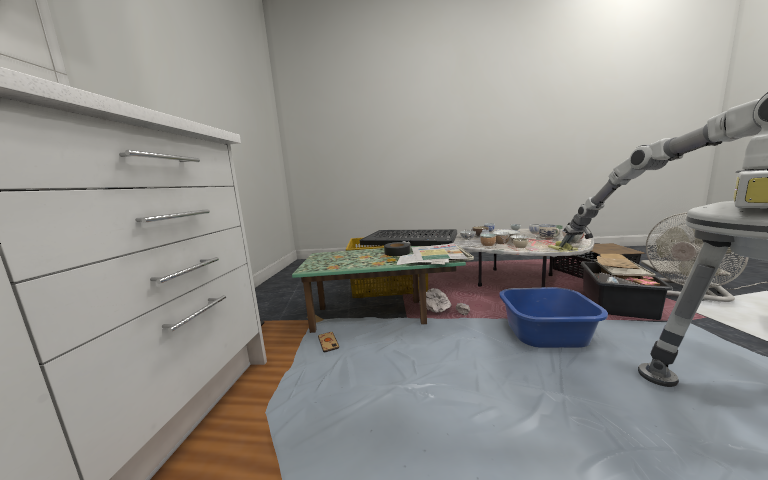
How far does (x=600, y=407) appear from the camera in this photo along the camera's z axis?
0.823 m

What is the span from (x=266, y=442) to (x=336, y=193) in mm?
2170

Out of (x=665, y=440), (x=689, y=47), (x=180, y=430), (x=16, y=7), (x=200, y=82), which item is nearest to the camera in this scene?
(x=665, y=440)

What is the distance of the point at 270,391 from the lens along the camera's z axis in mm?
984

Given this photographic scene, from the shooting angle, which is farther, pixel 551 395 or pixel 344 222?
pixel 344 222

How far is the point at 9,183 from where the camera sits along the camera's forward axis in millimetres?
435

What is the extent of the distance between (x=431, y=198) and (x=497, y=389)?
191.7 cm

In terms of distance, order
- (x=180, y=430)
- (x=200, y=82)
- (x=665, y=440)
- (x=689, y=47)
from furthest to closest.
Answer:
(x=689, y=47) > (x=200, y=82) > (x=180, y=430) > (x=665, y=440)

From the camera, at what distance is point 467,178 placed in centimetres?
254.4

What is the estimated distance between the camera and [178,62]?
148.1 centimetres

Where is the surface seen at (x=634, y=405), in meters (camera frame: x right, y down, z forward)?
(0.756, 0.500, 0.825)

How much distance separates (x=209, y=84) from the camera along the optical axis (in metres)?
1.708

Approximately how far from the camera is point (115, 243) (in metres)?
0.587

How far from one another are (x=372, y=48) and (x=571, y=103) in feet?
5.850

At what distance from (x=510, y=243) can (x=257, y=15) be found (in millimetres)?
2740

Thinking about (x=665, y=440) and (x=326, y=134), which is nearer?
(x=665, y=440)

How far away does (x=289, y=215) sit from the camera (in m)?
2.748

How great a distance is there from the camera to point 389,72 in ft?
7.947

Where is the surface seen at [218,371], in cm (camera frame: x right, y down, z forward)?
(-52.9, 42.0, 87.2)

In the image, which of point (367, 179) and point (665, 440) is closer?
point (665, 440)

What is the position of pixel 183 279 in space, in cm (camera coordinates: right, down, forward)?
(-55.5, 10.9, 75.6)

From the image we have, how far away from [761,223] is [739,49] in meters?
2.814

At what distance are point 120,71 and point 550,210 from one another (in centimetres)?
303.8
